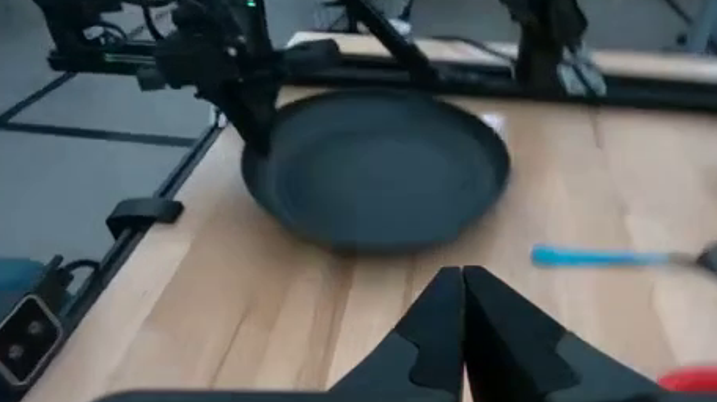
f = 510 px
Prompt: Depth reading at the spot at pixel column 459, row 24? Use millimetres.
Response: 2992 millimetres

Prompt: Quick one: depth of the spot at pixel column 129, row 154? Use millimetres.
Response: 2356 millimetres

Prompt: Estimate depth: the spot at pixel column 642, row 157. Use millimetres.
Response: 518 millimetres

